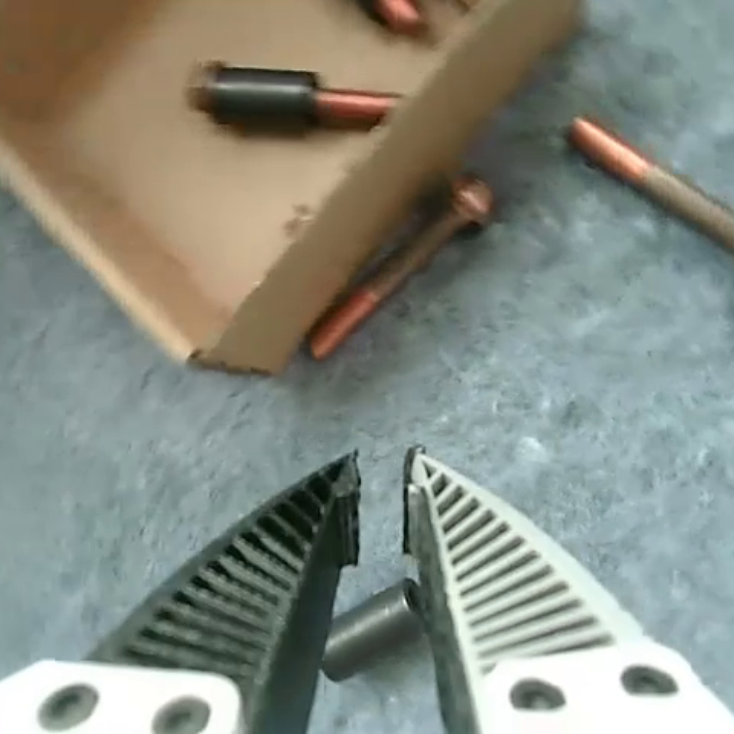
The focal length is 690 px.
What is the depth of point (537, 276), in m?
0.209
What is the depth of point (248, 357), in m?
0.204
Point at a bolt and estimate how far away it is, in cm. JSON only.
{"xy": [398, 268], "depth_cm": 21.5}
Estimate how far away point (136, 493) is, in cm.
24.7
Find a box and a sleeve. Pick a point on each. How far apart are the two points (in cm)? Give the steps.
Box: pixel (413, 138), depth ≈ 18.9 cm
Sleeve: pixel (370, 630), depth ≈ 20.1 cm
Difference in the image plane ≈ 14.0 cm
Depth difference = 20.1 − 18.9 = 1.2 cm
Distance = √(difference in the image plane² + depth difference²) = √(14.0² + 1.2²) = 14.1 cm
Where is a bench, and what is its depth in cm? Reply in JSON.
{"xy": [643, 461], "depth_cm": 19.5}
